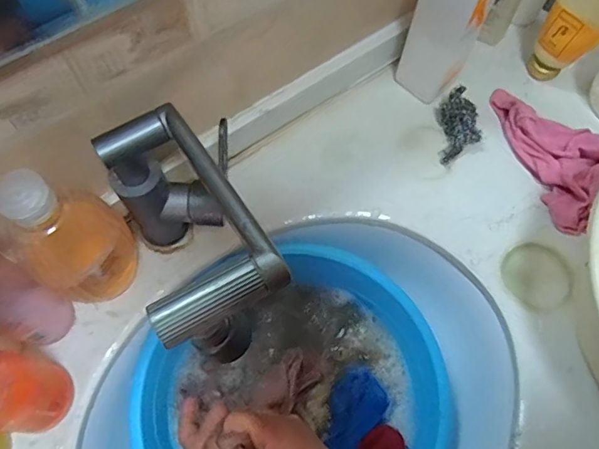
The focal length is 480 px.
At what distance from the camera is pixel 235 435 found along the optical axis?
365 millimetres

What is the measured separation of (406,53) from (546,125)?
0.595ft

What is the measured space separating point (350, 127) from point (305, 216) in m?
0.123

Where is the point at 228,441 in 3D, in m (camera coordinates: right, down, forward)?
(-0.053, 0.162, 0.360)

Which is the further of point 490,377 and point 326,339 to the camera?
point 326,339

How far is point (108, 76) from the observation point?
1.197 ft

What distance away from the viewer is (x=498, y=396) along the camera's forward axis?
1.584 feet

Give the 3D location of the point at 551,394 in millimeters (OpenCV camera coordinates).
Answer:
(242, 163, 464)

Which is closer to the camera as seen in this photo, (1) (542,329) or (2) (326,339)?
(1) (542,329)

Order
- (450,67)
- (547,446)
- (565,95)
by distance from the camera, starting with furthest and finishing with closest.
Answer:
1. (565,95)
2. (450,67)
3. (547,446)

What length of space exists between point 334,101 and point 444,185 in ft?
0.535

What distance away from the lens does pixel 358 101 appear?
1.906 ft

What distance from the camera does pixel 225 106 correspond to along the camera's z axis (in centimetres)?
49.8

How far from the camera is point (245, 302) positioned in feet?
0.875

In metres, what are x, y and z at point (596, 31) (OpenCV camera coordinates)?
(0.323, -0.210, 0.526)

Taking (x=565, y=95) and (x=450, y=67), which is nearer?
(x=450, y=67)

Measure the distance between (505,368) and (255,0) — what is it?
41.9 centimetres

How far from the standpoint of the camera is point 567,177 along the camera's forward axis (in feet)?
1.712

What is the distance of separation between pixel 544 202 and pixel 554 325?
0.452 feet

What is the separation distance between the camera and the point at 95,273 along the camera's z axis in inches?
16.08

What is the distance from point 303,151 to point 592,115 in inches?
13.99

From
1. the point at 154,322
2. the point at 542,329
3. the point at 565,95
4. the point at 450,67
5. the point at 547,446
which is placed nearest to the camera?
the point at 154,322

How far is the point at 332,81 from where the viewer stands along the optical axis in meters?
0.568
